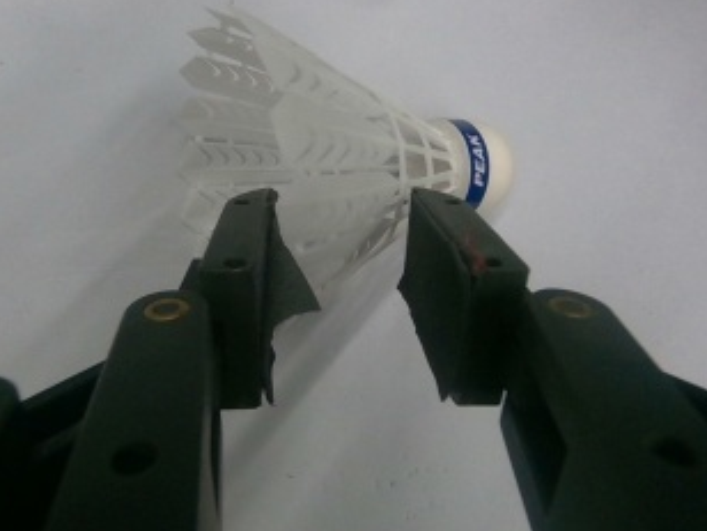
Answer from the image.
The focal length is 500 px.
depth to point (x=10, y=267) (inches) ... 4.5
depth to the rounded white cork seen at (x=494, y=166) (inches) ... 4.8
depth to the shuttlecock seen at (x=336, y=134) (inches) ... 4.0
depth to point (x=526, y=26) (inches) ... 6.2
depth to point (x=409, y=437) (inches) ... 5.4
depth to point (x=540, y=185) (inches) ... 6.1
greater camera distance (point (x=522, y=99), point (x=535, y=421)) ... point (x=522, y=99)
